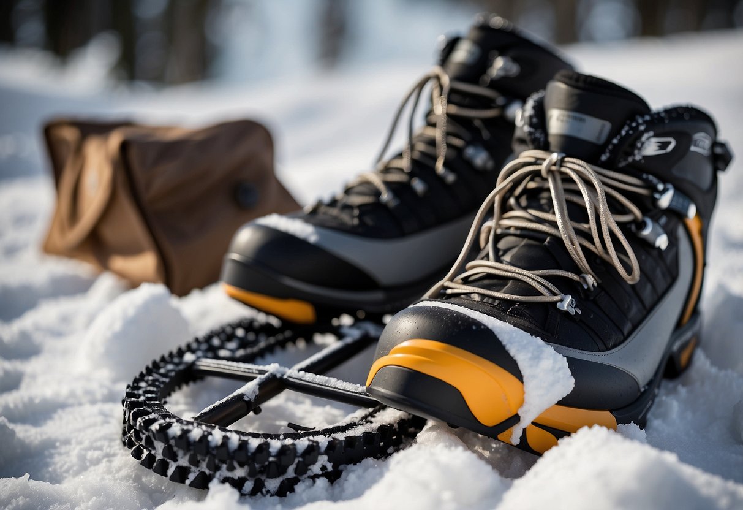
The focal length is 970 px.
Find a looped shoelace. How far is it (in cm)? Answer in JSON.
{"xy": [550, 224], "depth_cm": 65.7}
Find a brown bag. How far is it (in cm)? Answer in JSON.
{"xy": [160, 196], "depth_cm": 99.3}
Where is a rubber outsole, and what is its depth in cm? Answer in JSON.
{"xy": [464, 411], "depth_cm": 57.1}
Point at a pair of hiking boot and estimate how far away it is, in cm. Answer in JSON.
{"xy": [523, 249], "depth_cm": 64.8}
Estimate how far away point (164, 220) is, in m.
0.997
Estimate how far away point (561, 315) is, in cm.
61.2
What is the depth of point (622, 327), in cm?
63.4
